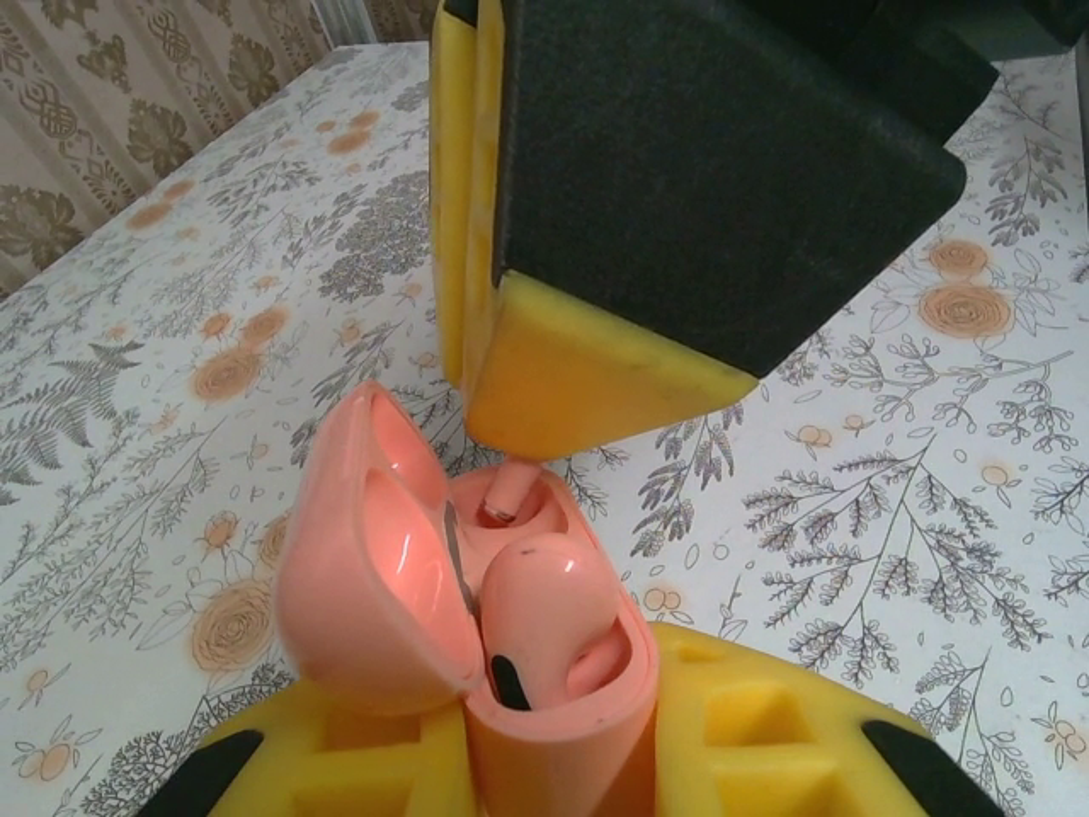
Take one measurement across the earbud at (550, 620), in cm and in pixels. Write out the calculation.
Physical span ≈ 1.4 cm
Opposite edges: (480, 627), (616, 614)
Apparent span = √((616 − 480)² + (627 − 614)²) = 137 px
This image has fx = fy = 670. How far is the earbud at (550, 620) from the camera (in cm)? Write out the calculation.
Distance = focal length × physical span ÷ apparent span = 670 × 1.4 ÷ 137 = 6.8 cm
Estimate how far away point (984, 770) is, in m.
0.195
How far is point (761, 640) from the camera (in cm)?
23.3
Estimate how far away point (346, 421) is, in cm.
8.4
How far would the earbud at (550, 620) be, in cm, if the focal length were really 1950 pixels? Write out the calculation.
Distance = focal length × physical span ÷ apparent span = 1950 × 1.4 ÷ 137 = 19.9 cm
